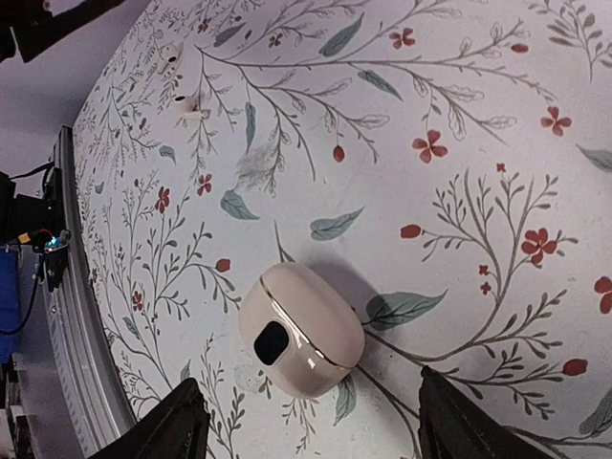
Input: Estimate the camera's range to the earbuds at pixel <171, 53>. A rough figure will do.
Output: 26 cm
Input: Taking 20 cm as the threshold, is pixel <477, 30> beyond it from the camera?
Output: no
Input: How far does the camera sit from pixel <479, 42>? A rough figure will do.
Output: 12 cm
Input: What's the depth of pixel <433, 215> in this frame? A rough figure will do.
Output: 12 cm
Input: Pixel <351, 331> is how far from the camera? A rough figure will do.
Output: 11 cm
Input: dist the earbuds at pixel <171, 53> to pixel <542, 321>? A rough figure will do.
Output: 34 cm
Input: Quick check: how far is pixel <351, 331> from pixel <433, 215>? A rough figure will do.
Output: 5 cm
